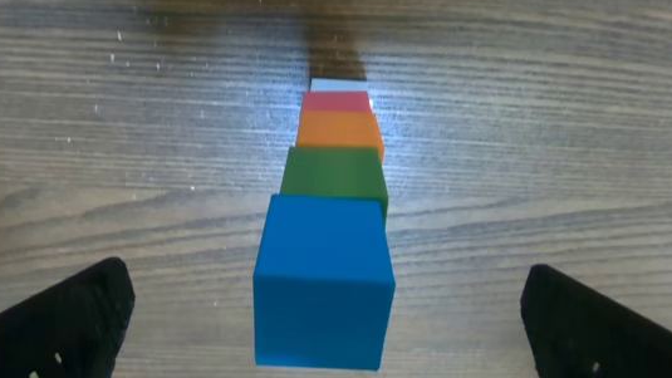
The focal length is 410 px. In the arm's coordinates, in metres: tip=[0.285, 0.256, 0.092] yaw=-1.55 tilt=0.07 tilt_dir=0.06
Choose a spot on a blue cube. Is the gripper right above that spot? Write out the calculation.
Blue cube: at (325, 278)
Where the gripper would land: (326, 282)
Gap right in the image ≈ 0.000 m
Gap up in the image ≈ 0.010 m
Image right, in the arm's axes = (cos(yaw), sin(yaw)) = (cos(-1.55), sin(-1.55)) = (0.021, -1.000)
Image up, in the arm's axes = (-sin(yaw), cos(yaw)) = (1.000, 0.021)
Move = gap right × image right + gap up × image up = 0.000 × (0.021, -1.000) + 0.010 × (1.000, 0.021) = (0.010, 0.000) m
New position = tip + move = (0.285, 0.256) + (0.010, 0.000) = (0.295, 0.256) m
Length of the move = √(0.010² + 0.000²) = 0.010 m
Lined up (within 0.02 m)? 0.010 < 0.02, so yes
